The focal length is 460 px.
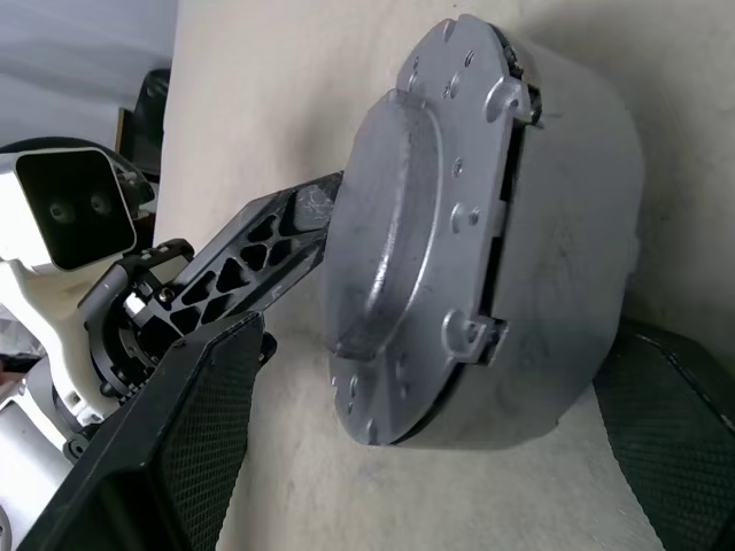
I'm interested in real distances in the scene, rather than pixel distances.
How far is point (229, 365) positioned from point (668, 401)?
70 millimetres

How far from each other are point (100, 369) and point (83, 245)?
0.133 feet

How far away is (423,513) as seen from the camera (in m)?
0.12

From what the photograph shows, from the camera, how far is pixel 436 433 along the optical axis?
7.6cm

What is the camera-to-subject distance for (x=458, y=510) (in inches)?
4.51

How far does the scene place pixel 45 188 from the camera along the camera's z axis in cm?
13.7

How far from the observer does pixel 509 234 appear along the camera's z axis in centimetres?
6.4

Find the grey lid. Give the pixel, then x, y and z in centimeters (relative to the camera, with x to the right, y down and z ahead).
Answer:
[420,230], at (1.1, -0.8, 7.9)

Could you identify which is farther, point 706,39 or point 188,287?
point 188,287

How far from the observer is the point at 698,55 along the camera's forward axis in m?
0.08

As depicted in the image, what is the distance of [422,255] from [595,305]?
2.9 centimetres

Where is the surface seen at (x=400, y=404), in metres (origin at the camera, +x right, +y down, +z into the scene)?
(0.007, 0.022, 0.078)

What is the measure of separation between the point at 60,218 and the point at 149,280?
0.110 feet

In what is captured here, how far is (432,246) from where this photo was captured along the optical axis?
0.262ft

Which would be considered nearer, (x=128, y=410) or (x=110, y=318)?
(x=128, y=410)

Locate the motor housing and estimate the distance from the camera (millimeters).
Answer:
(574, 276), 67 millimeters

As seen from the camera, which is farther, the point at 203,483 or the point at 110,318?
the point at 110,318

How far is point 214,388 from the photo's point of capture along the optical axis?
0.07m

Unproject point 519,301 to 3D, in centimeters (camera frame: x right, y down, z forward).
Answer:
(2.3, 0.3, 6.6)
